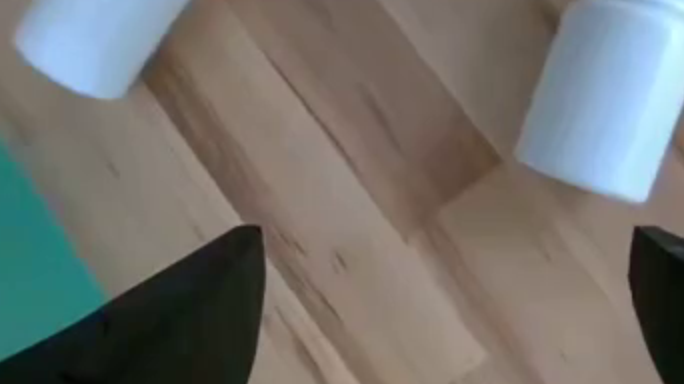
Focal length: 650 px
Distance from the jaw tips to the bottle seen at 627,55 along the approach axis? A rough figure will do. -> 8 centimetres
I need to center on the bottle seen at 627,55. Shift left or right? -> Right
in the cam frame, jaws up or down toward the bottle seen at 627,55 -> Up
